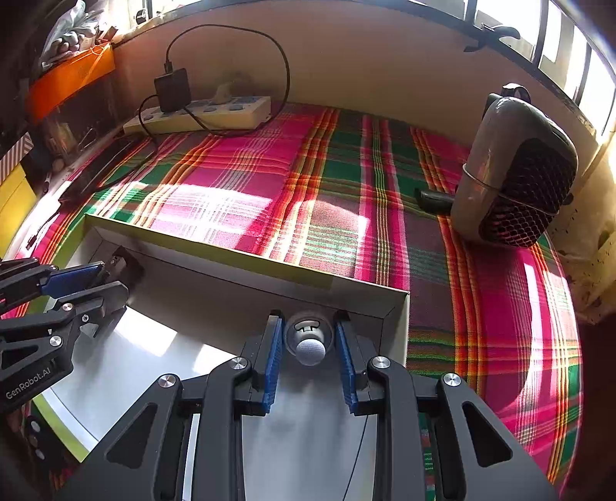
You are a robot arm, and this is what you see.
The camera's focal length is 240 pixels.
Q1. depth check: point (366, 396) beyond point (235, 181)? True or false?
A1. false

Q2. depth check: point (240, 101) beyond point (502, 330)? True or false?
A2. true

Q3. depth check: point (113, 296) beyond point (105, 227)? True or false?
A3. false

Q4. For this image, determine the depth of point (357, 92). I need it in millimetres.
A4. 301 mm

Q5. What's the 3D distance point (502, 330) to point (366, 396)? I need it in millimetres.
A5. 146 mm

